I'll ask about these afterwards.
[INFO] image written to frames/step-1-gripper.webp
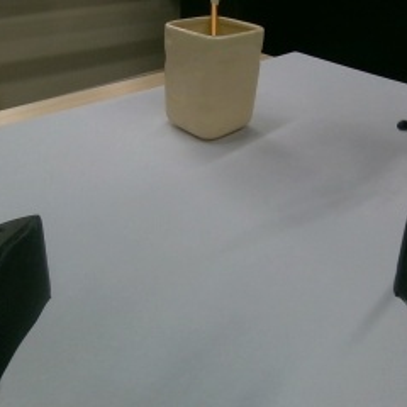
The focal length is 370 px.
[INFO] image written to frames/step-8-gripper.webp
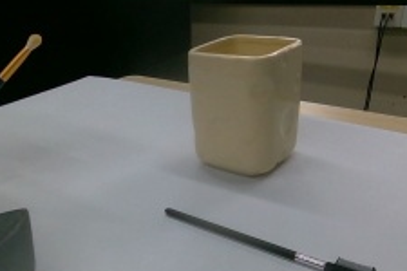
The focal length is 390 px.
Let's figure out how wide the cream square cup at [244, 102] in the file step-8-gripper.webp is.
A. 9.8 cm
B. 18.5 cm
A.
